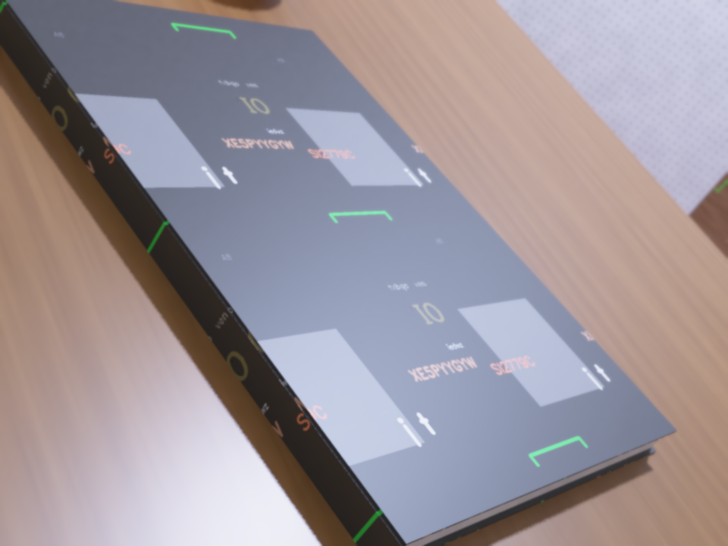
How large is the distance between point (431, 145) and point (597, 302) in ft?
0.347

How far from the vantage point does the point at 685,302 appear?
1.776ft

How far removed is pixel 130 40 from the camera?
0.405 m

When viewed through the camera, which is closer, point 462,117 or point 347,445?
point 347,445

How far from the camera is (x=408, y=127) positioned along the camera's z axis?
518 millimetres

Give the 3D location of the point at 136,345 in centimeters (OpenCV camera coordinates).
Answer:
(-6.2, 2.0, 30.3)

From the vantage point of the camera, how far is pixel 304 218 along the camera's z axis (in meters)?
0.376

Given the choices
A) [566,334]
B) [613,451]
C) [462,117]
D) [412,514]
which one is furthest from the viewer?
[462,117]

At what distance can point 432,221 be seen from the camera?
42.8cm

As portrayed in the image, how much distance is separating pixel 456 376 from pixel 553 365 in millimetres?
55

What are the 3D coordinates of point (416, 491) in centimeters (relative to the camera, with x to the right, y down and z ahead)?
(1.4, 5.9, 29.9)

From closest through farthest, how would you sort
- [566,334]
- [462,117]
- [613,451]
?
1. [613,451]
2. [566,334]
3. [462,117]

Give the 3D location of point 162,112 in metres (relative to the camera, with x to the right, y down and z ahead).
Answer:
(-0.069, -0.055, 0.378)

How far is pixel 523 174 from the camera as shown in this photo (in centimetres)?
55.3

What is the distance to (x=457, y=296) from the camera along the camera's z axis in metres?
0.393

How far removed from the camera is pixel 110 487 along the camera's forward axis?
0.856 feet

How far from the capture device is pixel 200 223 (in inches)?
13.39

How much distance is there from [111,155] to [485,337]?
13.9 centimetres

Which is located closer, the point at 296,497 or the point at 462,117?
the point at 296,497

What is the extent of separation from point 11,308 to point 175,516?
0.071 meters

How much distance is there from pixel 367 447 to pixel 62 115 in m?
0.151

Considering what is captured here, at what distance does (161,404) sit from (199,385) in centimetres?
1.6

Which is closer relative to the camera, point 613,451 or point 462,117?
point 613,451
